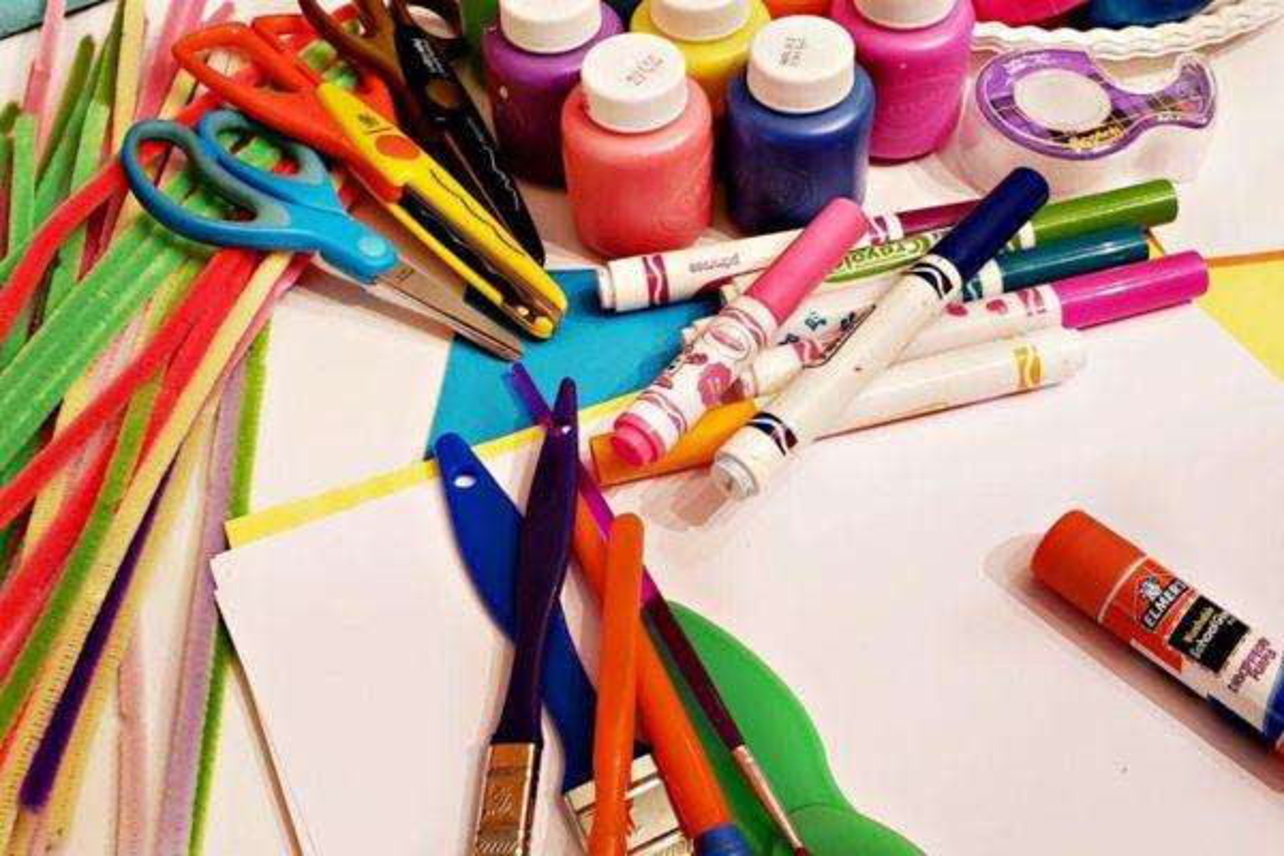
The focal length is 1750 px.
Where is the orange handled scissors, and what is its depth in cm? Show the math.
Position in the image: (375, 161)
Endpoints: (204, 28), (559, 315)
Size in the image = sqrt((559 - 204)**2 + (315 - 28)**2) = 457 px
Real size ~ 13.5 cm
Distance = focal length * real size / size in the image = 1750 * 13.5 / 457 = 51.7 cm
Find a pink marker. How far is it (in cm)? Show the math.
Position in the image: (1009, 317)
Endpoints: (743, 373), (1205, 274)
Size in the image = sqrt((1205 - 743)**2 + (373 - 274)**2) = 472 px
Real size ~ 13.3 cm
Distance = focal length * real size / size in the image = 1750 * 13.3 / 472 = 49.3 cm
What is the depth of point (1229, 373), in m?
0.488
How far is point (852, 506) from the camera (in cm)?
47.0
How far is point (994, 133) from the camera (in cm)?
52.6
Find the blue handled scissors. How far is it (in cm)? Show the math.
Position in the image: (292, 217)
Endpoints: (129, 131), (518, 341)
Size in the image = sqrt((518 - 129)**2 + (341 - 131)**2) = 442 px
Real size ~ 12.9 cm
Distance = focal length * real size / size in the image = 1750 * 12.9 / 442 = 51.1 cm
